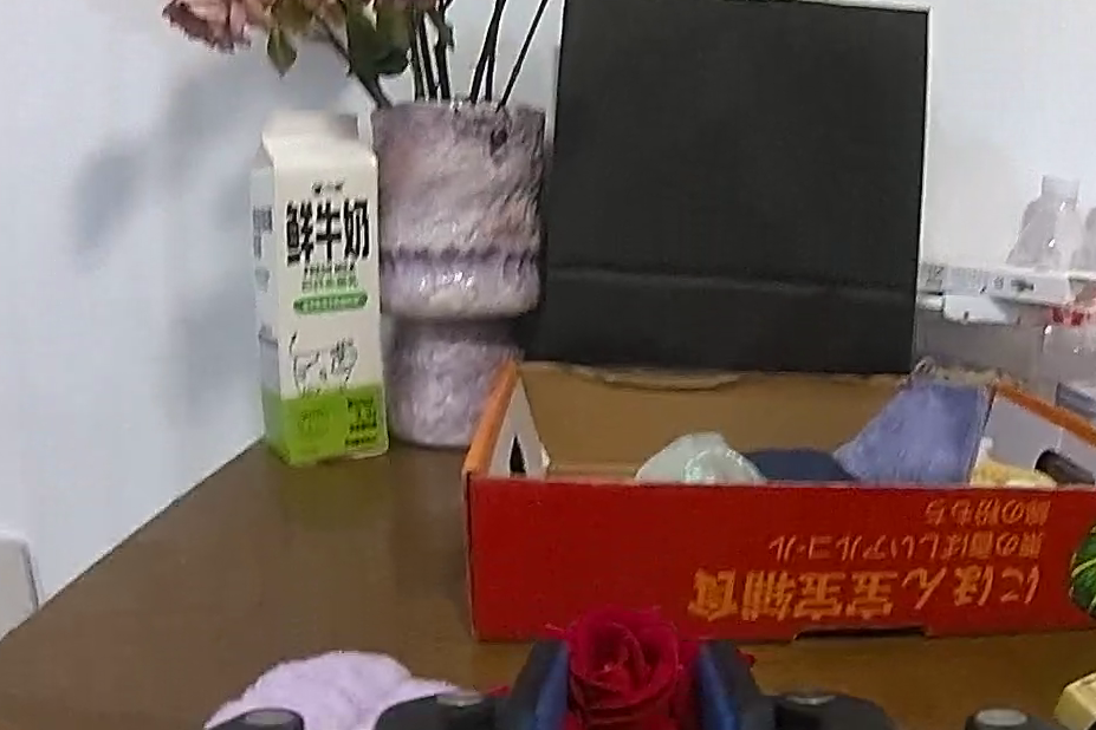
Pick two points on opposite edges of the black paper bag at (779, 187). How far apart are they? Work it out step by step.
Real size ~ 25.4 cm
Opposite edges: (550, 172), (921, 197)
Size in the image = sqrt((921 - 550)**2 + (197 - 172)**2) = 372 px
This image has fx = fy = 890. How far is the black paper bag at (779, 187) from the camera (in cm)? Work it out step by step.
Distance from the camera = focal length * real size / size in the image = 890 * 25.4 / 372 = 60.8 cm
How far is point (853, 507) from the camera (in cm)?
34.2
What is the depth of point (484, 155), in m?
0.565
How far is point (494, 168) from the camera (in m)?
0.571
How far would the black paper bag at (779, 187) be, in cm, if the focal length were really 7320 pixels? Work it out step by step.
Distance from the camera = focal length * real size / size in the image = 7320 * 25.4 / 372 = 499.8 cm
